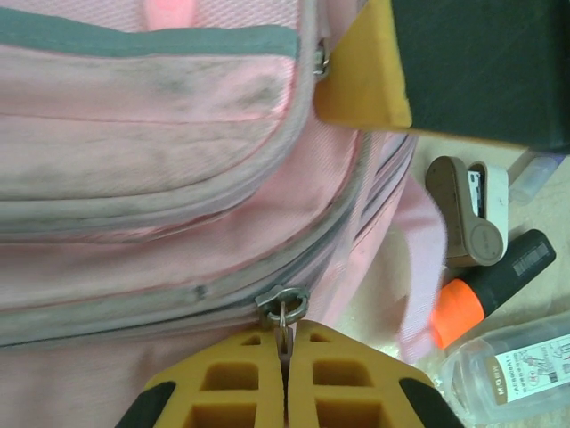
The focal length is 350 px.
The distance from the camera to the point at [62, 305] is 0.083 m.
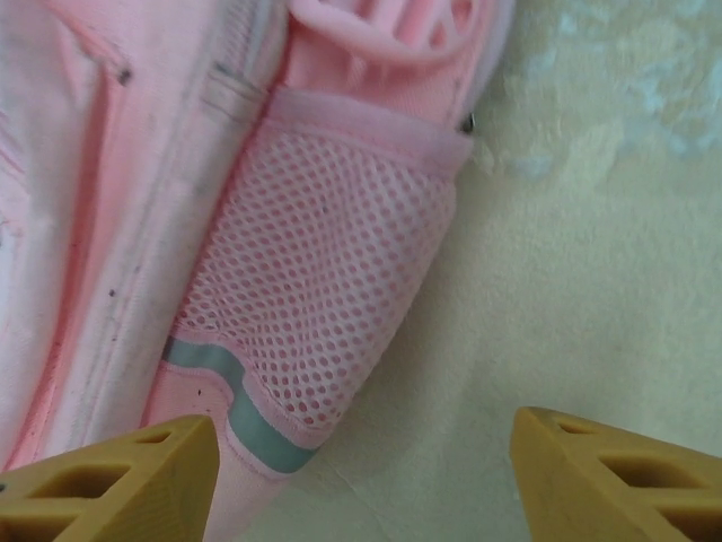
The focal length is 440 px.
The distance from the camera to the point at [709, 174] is 0.088 m.
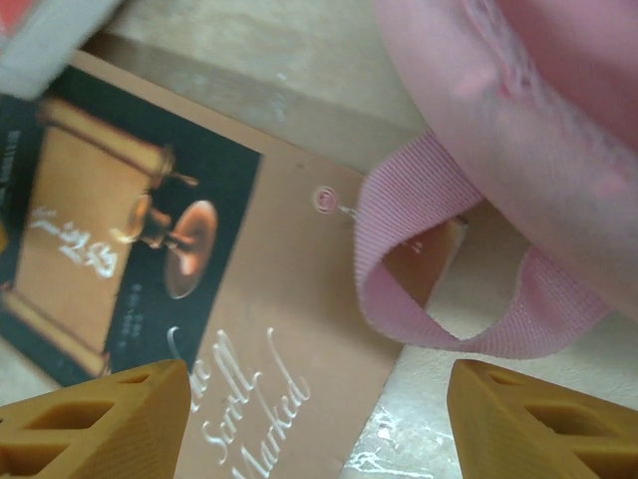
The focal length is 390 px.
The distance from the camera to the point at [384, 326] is 0.102 m.
